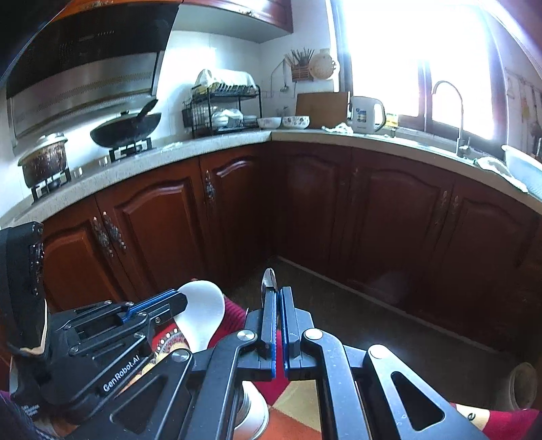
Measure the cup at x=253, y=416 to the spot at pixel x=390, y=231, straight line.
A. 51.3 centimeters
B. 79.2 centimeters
B
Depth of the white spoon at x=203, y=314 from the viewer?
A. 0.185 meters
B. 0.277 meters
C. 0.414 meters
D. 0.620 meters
A
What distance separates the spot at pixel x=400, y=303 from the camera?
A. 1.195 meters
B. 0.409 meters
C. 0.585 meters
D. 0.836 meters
D
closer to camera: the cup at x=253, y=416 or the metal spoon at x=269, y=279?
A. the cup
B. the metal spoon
B
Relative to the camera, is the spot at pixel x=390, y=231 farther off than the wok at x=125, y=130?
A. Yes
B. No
A
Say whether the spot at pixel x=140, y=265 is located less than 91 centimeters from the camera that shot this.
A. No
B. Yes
B
